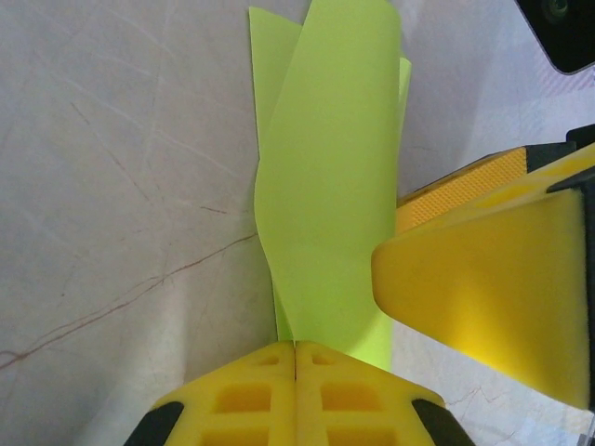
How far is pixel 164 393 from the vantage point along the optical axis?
0.076 meters

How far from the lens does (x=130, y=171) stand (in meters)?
0.073

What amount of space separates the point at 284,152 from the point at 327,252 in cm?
3.0

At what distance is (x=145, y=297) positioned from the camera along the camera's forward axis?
2.92 inches

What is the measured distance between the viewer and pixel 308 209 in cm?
10.1

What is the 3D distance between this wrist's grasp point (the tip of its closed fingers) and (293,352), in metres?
0.011

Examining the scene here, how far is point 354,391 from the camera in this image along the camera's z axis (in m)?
0.072

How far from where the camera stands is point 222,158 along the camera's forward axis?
0.286 feet

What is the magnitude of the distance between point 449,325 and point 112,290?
0.213 feet

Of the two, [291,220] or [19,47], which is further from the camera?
[291,220]

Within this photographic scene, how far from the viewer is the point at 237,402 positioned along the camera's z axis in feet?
0.239

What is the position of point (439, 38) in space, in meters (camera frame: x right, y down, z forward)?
(0.067, -0.084, 0.164)

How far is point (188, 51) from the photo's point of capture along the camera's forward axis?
0.082 meters

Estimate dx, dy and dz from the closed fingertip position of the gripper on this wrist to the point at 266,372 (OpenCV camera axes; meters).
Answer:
(-0.006, -0.005, -0.018)

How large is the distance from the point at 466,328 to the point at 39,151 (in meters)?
0.082

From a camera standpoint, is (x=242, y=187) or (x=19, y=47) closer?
(x=19, y=47)

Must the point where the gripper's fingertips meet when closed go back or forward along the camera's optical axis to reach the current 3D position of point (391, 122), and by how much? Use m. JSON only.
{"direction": "forward", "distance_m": 0.028}

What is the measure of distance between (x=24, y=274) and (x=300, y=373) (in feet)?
0.174

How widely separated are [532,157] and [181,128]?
105 mm

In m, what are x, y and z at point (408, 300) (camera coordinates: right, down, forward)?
(0.024, 0.016, 0.075)

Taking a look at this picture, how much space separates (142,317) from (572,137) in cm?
13.7

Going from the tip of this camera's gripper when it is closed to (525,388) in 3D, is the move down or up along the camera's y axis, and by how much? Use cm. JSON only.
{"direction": "down", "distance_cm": 7.1}

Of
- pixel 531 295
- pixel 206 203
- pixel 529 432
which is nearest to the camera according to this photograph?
pixel 531 295

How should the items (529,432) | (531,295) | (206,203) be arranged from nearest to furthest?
(531,295), (206,203), (529,432)

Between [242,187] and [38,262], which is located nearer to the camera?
[38,262]

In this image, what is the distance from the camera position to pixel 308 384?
69 millimetres

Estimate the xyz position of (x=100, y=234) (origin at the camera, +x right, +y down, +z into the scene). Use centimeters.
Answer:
(-3.6, 0.2, 6.9)
